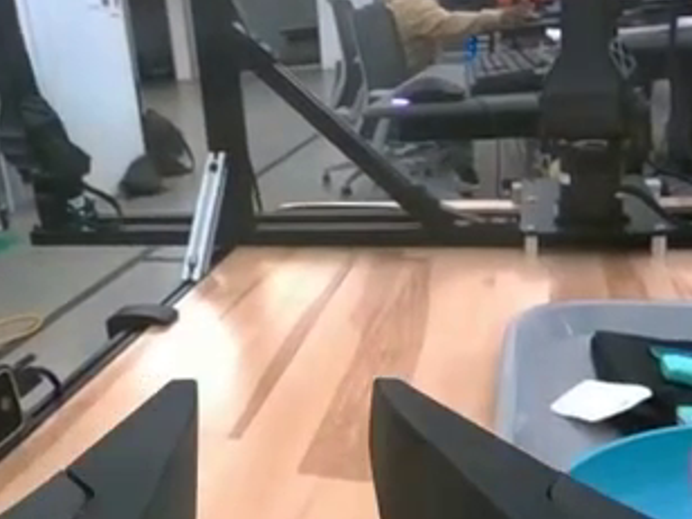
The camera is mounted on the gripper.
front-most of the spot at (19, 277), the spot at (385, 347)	the spot at (385, 347)
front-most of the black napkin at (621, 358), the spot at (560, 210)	the black napkin at (621, 358)
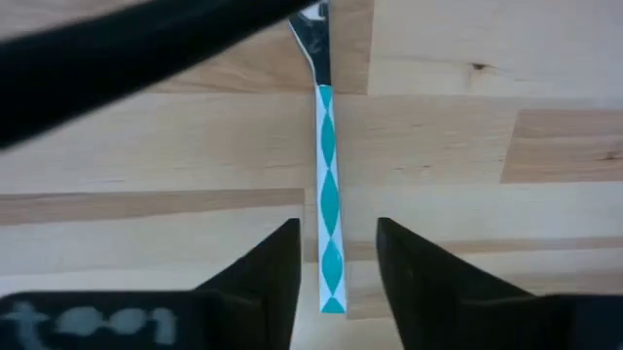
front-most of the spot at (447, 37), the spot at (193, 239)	the spot at (447, 37)
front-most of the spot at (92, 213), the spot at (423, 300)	the spot at (423, 300)
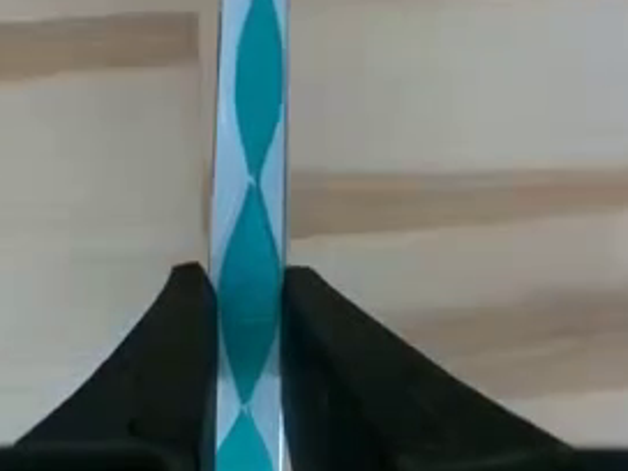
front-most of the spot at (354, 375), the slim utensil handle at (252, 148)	the spot at (354, 375)
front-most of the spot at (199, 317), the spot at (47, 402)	the spot at (199, 317)
